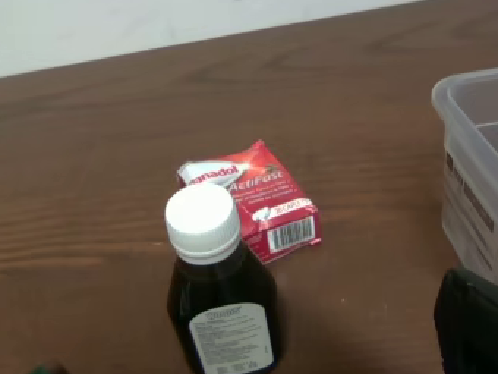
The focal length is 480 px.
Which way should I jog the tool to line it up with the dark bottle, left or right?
Right.
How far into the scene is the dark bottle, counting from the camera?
Approx. 8.1in.
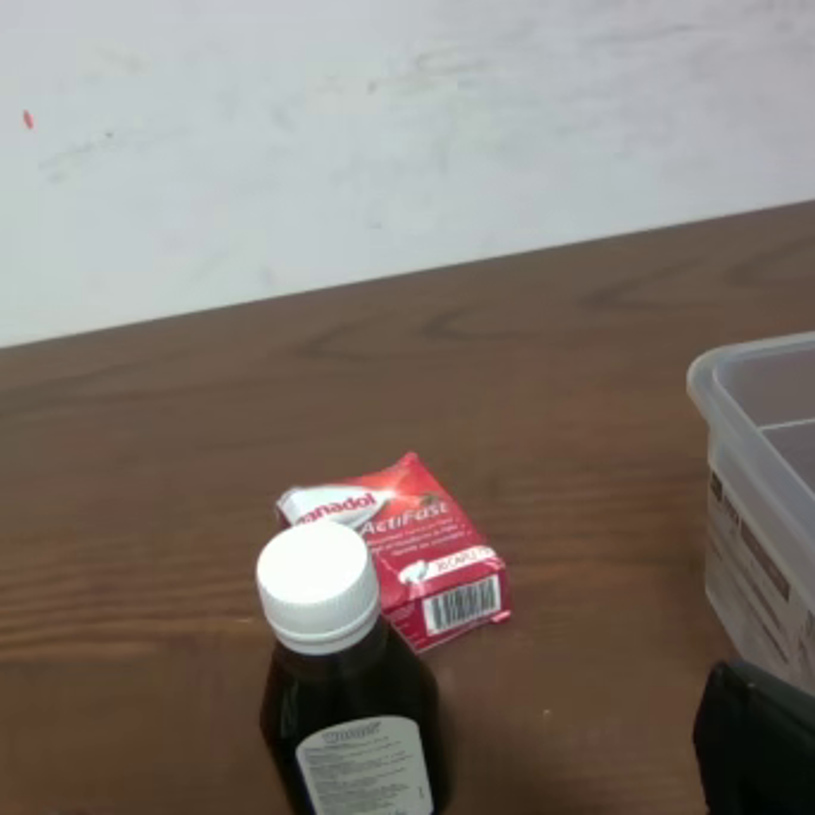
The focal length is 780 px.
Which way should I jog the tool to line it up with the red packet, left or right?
Right.
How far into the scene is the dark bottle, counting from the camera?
Approx. 8.1in.
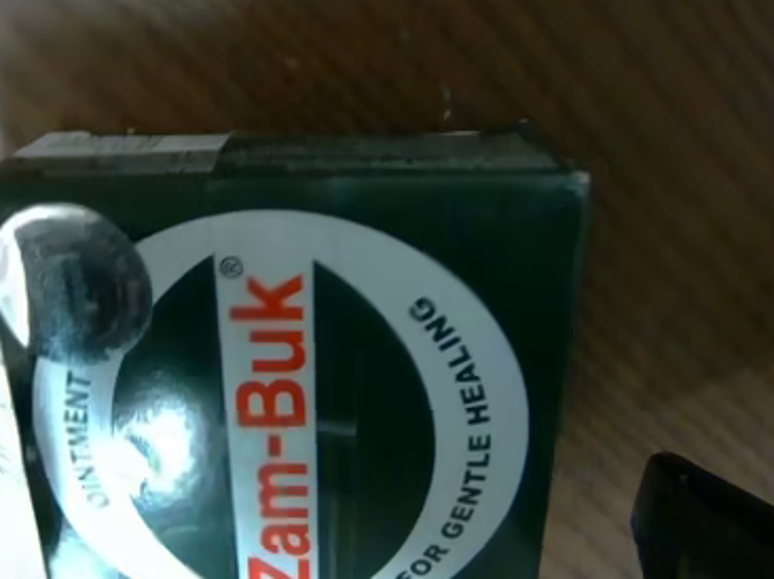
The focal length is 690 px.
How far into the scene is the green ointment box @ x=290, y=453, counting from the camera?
Approx. 3.0in.
